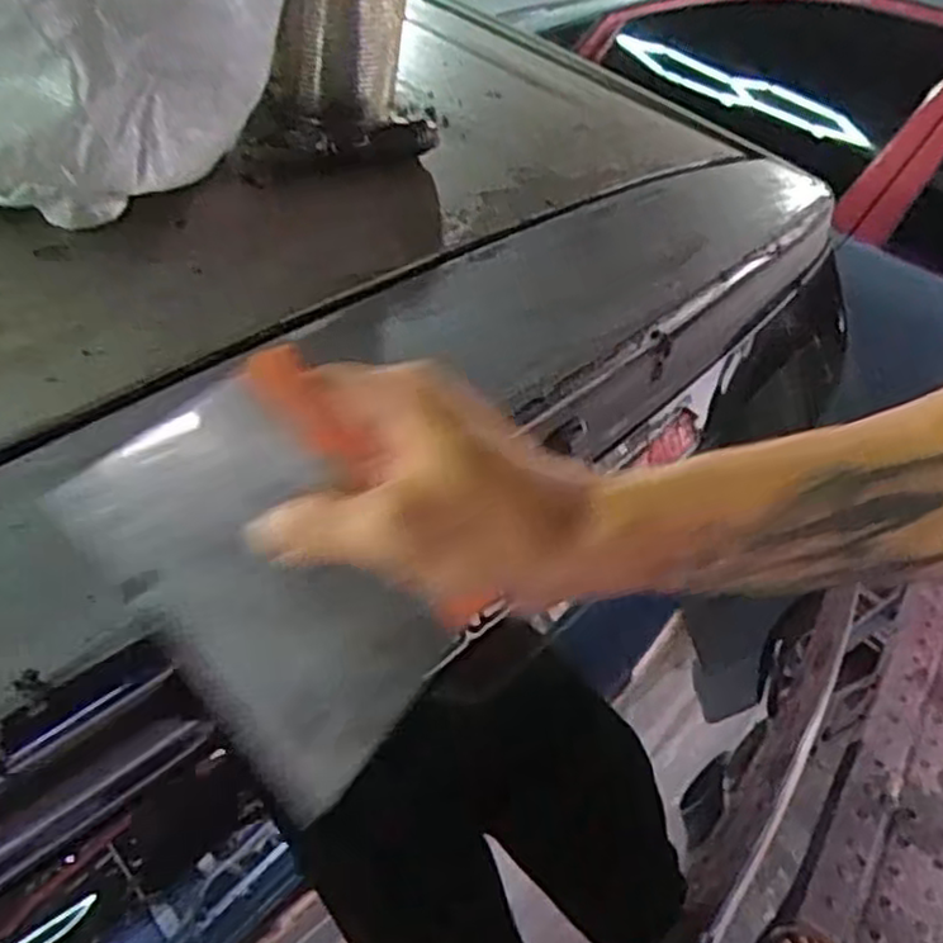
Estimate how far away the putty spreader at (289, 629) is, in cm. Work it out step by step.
Edges: (142, 431), (386, 736)
Real size: about 13.4 cm
Size in pixels = sqrt((386 - 142)^2 + (736 - 431)^2) = 391 px
Focal length: about 850 px
Depth = focal length * real size / size in pixels = 850 * 13.4 / 391 = 29.1 cm
